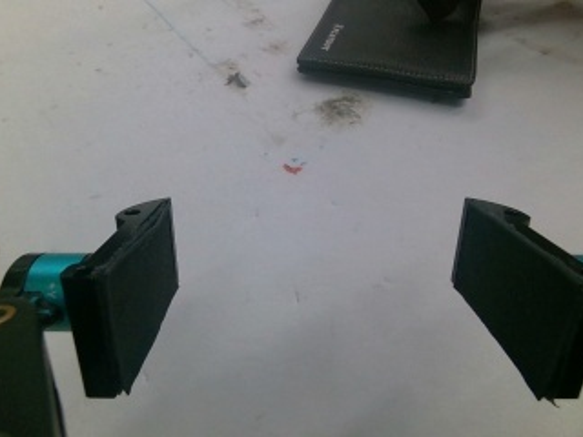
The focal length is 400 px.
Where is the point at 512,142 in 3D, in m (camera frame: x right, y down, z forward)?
(0.112, -0.038, 0.202)

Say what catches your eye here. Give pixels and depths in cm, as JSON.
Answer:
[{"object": "wallet", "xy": [394, 46], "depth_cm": 23.2}]

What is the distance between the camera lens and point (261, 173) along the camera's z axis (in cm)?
18.8

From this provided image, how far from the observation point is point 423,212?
175 mm

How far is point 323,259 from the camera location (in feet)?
0.52

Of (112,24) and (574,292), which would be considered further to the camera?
(112,24)

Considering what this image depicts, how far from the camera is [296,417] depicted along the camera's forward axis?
0.405 feet

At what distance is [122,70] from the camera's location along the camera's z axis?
0.24 metres

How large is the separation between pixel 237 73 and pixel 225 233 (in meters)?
0.12

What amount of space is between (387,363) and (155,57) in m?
0.23

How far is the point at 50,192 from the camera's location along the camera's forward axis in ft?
0.59

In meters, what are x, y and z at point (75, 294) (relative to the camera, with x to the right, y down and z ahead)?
(-0.037, 0.013, 0.065)

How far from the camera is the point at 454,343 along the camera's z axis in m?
0.14

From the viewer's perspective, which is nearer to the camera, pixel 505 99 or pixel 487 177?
pixel 487 177

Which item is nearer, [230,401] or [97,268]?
[97,268]

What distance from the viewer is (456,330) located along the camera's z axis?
0.466 feet

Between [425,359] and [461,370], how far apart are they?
0.01 metres

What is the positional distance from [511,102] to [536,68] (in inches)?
1.71
